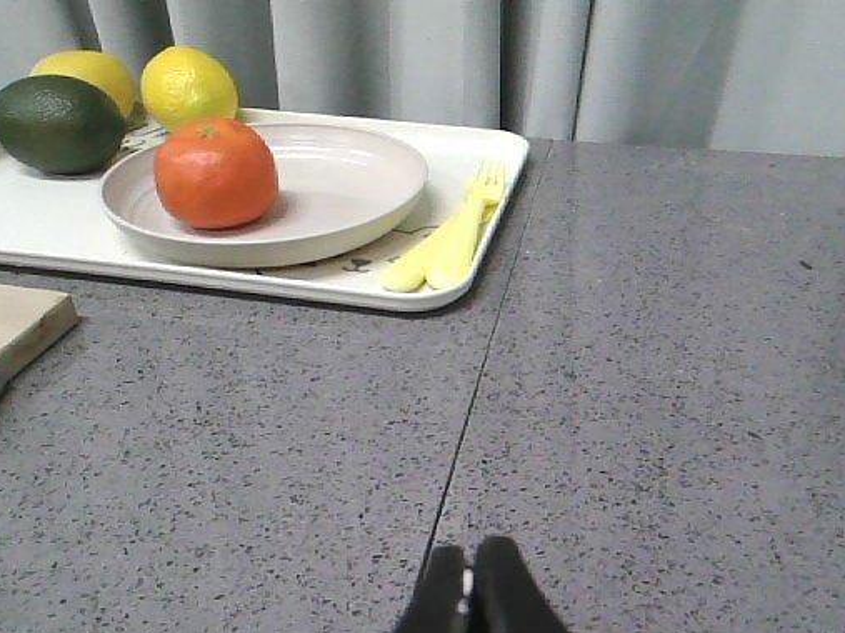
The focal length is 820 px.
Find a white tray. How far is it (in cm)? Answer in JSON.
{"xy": [4, 215], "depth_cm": 52.7}
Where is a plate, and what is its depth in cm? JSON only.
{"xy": [352, 182], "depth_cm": 56.9}
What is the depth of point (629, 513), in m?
0.32
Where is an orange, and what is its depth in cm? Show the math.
Pixel: (215, 167)
Opposite edges: (156, 188), (274, 159)
Apparent size = √((274 - 156)² + (188 - 159)²) = 122 px
Physical size ≈ 7.0 cm
Depth = focal length × physical size / apparent size = 820 × 7.0 / 122 = 47.0 cm
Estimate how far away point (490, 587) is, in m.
0.10
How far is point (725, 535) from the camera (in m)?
0.31
